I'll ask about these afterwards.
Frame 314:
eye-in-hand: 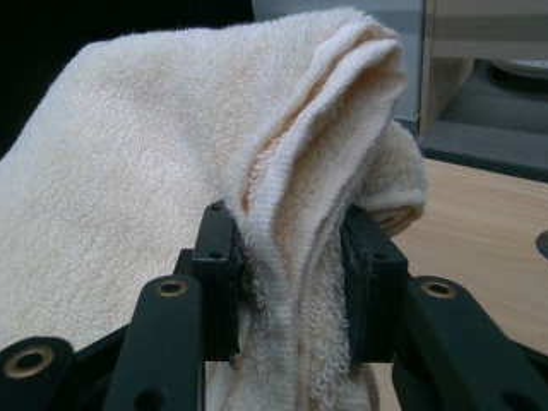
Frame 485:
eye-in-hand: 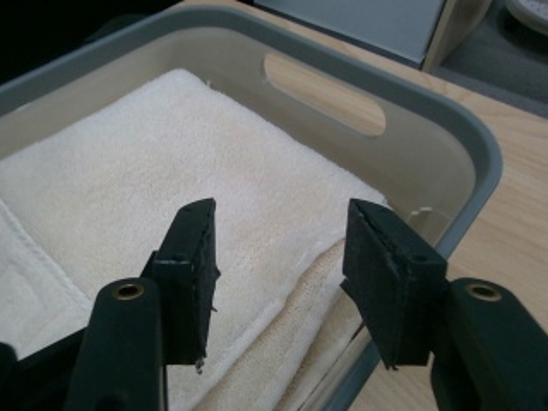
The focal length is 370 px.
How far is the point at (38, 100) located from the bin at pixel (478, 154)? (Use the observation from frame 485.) approximately 20.2 centimetres
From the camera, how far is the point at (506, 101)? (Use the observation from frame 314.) approximately 156.7 centimetres
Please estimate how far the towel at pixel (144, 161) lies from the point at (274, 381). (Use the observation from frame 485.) approximately 10.8 centimetres
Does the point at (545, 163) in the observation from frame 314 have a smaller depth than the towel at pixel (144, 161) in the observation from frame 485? no
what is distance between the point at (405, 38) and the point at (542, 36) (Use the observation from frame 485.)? approximately 65.5 centimetres
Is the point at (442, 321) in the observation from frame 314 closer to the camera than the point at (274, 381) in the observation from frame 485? yes
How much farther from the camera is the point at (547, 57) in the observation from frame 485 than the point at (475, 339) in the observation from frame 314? 134.8 centimetres
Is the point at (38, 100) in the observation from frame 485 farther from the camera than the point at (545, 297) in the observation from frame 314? no
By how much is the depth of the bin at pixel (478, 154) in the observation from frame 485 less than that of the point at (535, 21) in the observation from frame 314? 96.6 centimetres
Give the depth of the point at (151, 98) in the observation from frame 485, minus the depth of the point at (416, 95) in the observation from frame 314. -123.5 centimetres
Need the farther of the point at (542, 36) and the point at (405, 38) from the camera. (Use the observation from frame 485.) the point at (542, 36)
